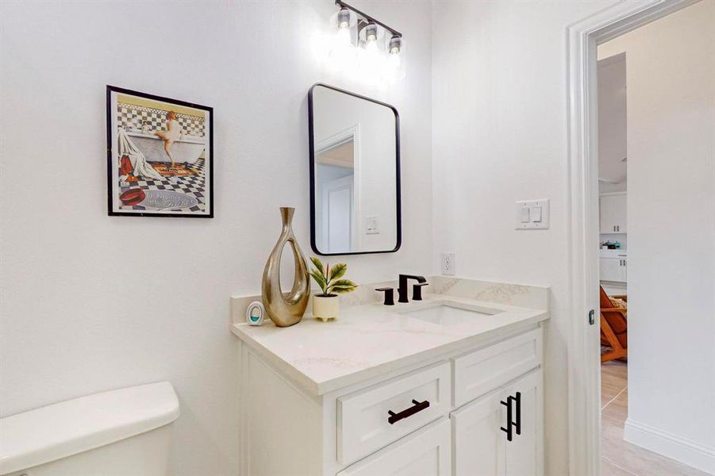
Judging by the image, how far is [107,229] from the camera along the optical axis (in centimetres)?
96

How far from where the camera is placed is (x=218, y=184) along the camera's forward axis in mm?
1146

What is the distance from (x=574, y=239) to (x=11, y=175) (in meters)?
1.74

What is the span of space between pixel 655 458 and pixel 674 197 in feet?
4.59

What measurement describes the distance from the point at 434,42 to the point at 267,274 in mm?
1515

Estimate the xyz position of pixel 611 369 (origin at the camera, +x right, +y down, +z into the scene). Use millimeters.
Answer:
(2331, 1205, 3129)

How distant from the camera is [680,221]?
1802 millimetres

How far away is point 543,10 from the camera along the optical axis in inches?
54.8

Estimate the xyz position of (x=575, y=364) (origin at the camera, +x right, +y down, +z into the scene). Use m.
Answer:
(0.83, 0.48, 1.29)

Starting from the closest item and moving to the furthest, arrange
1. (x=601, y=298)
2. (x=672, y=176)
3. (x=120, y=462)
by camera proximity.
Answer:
1. (x=120, y=462)
2. (x=672, y=176)
3. (x=601, y=298)

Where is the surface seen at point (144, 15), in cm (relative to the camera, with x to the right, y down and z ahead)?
(-64, -67, 103)

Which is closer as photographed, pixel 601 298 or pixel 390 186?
pixel 390 186

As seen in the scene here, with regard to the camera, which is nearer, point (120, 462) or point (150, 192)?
point (120, 462)

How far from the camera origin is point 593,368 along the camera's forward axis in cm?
129

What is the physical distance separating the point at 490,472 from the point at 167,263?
3.96ft

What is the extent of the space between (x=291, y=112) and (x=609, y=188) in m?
6.60

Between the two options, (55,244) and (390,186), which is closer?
(55,244)

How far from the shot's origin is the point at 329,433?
745 mm

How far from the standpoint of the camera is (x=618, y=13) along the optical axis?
1.20 metres

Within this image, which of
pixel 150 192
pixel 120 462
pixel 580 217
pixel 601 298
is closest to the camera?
pixel 120 462

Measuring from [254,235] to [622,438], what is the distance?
2.40 meters

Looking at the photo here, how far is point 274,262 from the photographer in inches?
43.5

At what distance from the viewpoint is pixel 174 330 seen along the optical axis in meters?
1.06
